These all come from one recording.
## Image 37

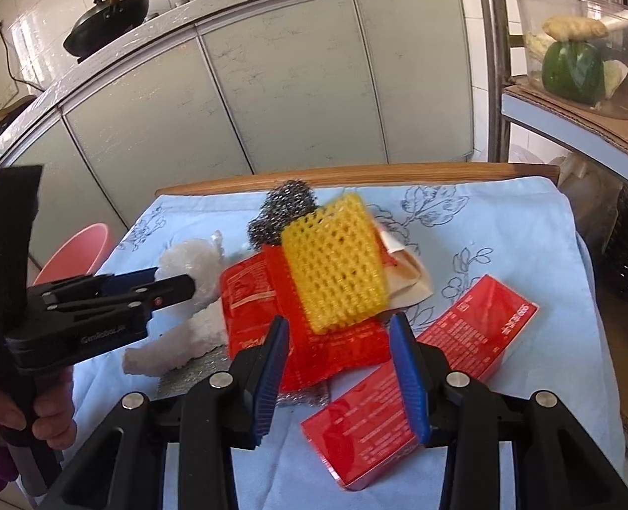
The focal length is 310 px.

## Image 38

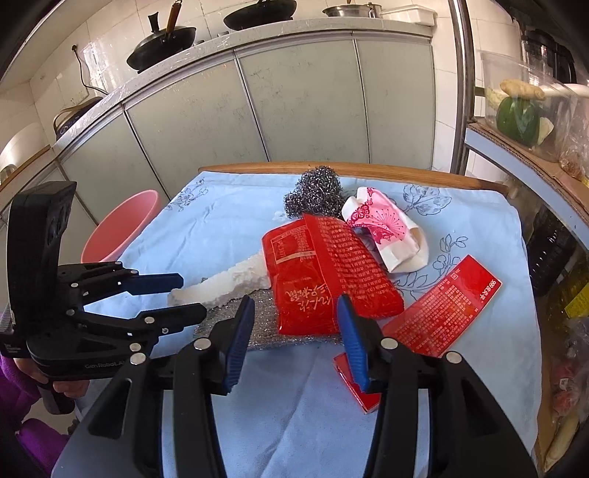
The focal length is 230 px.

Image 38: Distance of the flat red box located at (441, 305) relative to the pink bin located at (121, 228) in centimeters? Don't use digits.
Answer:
Sixty-one centimetres
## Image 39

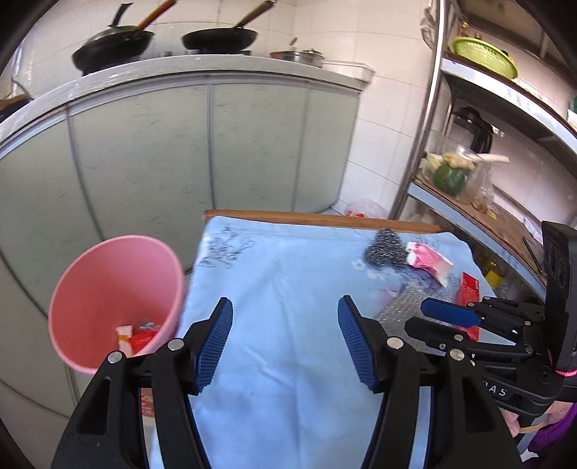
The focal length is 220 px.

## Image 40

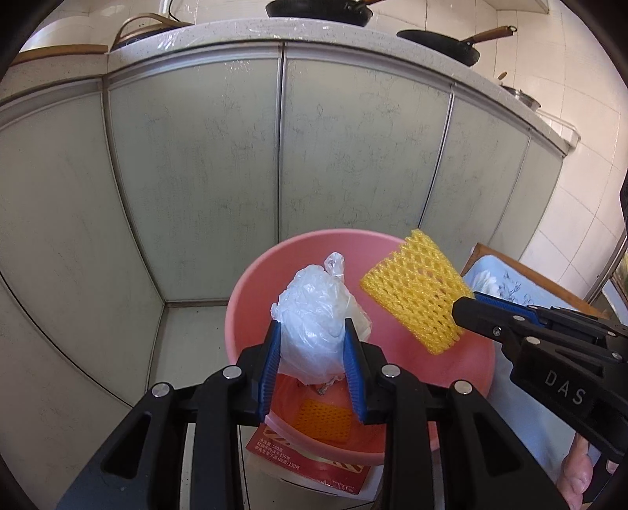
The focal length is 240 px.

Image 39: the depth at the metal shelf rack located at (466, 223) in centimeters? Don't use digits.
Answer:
Forty-six centimetres
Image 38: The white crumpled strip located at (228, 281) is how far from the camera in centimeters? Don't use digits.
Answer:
Eighteen centimetres
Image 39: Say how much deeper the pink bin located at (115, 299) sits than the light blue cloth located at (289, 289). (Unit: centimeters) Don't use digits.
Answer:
Four centimetres
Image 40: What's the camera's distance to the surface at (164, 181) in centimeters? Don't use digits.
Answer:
Forty-three centimetres
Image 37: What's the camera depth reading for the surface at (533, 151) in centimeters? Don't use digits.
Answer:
Seventy-three centimetres
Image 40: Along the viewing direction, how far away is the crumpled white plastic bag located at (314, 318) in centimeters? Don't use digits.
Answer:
Eleven centimetres
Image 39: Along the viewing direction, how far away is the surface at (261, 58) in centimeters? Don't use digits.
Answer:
Forty-nine centimetres
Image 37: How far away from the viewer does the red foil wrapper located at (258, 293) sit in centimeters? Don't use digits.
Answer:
Nineteen centimetres
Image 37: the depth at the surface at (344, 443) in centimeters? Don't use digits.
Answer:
Twelve centimetres
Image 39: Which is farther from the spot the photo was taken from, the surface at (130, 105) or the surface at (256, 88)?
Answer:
The surface at (256, 88)
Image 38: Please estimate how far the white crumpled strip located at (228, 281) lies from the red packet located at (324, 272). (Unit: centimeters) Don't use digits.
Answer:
Eight centimetres
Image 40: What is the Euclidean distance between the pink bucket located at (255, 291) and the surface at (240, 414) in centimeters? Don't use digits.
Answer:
Fourteen centimetres
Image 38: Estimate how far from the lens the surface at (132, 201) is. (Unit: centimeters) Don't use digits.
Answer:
Forty-three centimetres
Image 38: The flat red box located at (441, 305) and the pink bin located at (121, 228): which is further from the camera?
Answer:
The pink bin
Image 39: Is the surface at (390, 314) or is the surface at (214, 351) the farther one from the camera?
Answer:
The surface at (390, 314)
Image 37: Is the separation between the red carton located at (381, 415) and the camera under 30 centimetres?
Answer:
Yep
